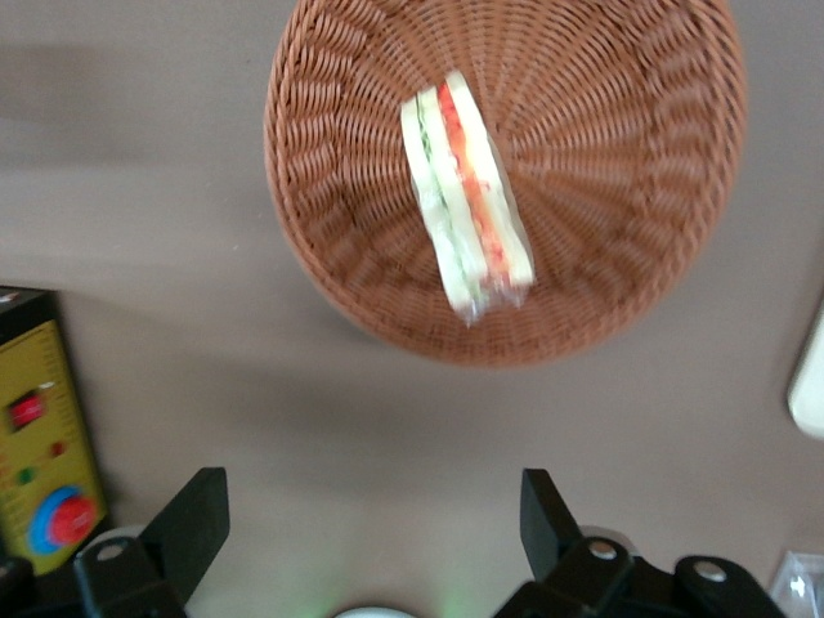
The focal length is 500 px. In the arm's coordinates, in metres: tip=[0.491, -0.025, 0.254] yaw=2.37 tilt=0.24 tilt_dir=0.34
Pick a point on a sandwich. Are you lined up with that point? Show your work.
Sandwich: at (464, 193)
Spot straight below the gripper: (430, 268)
Error right in the image ≈ 0.025 m
Error up in the image ≈ 0.068 m
Image right, in the arm's axes = (cos(yaw), sin(yaw)) = (cos(2.37), sin(2.37)) = (-0.717, 0.697)
Image up, in the arm's axes = (-sin(yaw), cos(yaw)) = (-0.697, -0.717)
Move = error right · image right + error up · image up = 0.025 · (-0.717, 0.697) + 0.068 · (-0.697, -0.717) = (-0.065, -0.031) m
New position = tip + move = (0.491, -0.025) + (-0.065, -0.031) = (0.426, -0.056) m
Distance to move = √((-0.065)² + (-0.031)²) = 0.072 m
Lined up (within 0.02 m)? 0.072 ≥ 0.02, so no
